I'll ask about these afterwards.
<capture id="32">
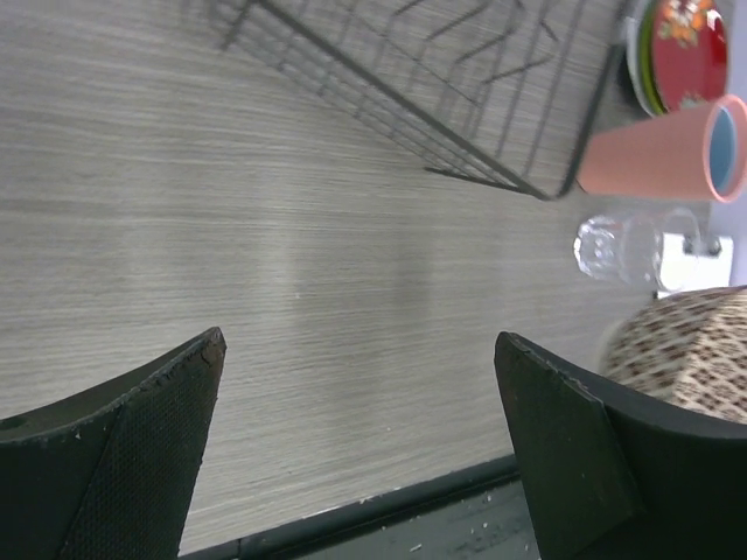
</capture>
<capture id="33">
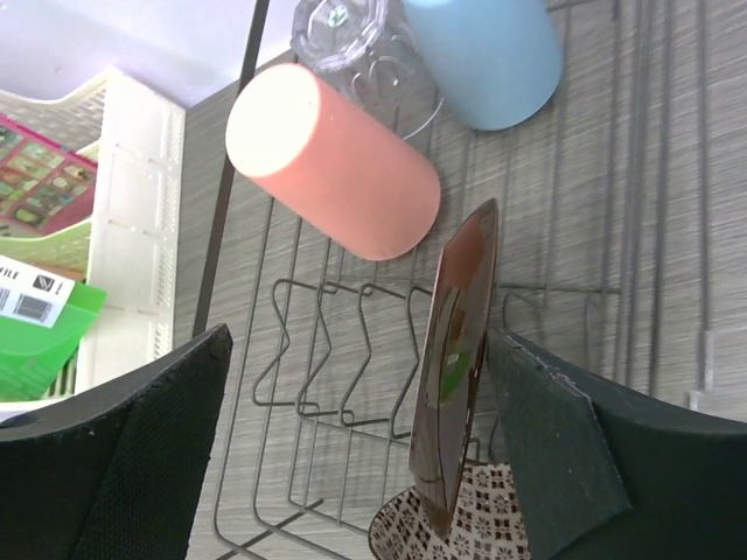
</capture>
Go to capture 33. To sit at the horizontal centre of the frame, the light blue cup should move left.
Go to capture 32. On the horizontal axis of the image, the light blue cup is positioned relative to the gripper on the right.
